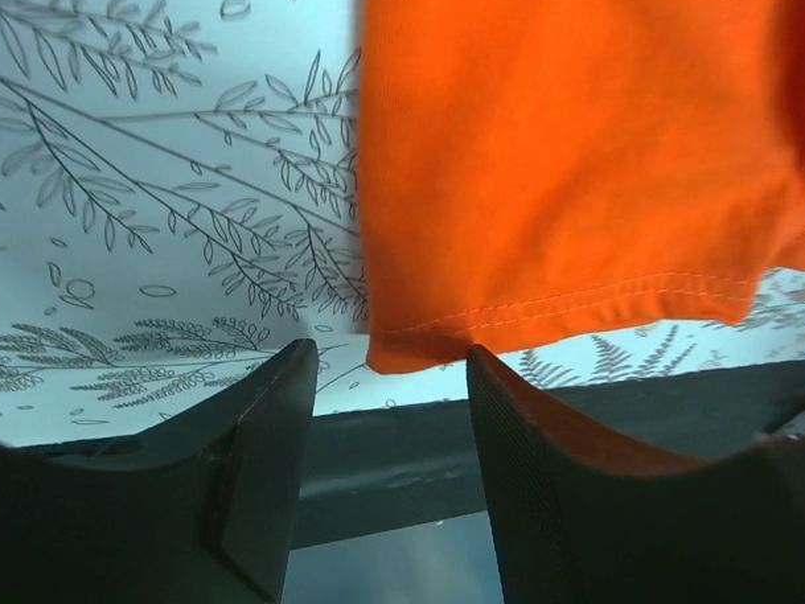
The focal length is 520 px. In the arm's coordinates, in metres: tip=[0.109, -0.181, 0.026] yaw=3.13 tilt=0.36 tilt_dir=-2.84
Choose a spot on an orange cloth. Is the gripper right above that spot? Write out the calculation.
Orange cloth: pixel (591, 142)
Where the gripper would land: (383, 347)
Error right in the picture ~ 0.052 m
Error up in the picture ~ 0.057 m
Picture right, in the arm's axes = (cos(yaw), sin(yaw)) = (cos(3.13), sin(3.13)) = (-1.000, 0.012)
Picture up, in the arm's axes = (-sin(yaw), cos(yaw)) = (-0.012, -1.000)
Move = error right * picture right + error up * picture up = 0.052 * (-1.000, 0.012) + 0.057 * (-0.012, -1.000) = (-0.053, -0.056) m
New position = tip + move = (0.109, -0.181) + (-0.053, -0.056) = (0.056, -0.237) m
Length of the move = sqrt((-0.053)**2 + (-0.056)**2) = 0.077 m
Lined up (within 0.02 m)? 0.077 >= 0.02, so no
